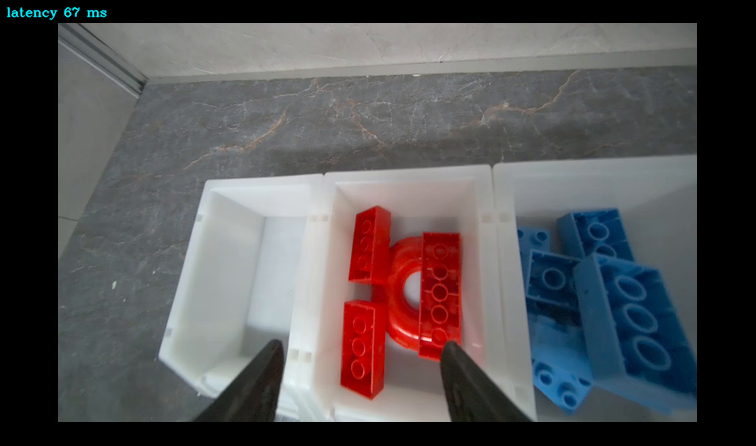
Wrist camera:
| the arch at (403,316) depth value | 19.3cm. |
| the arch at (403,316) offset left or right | Right 3.6cm. |
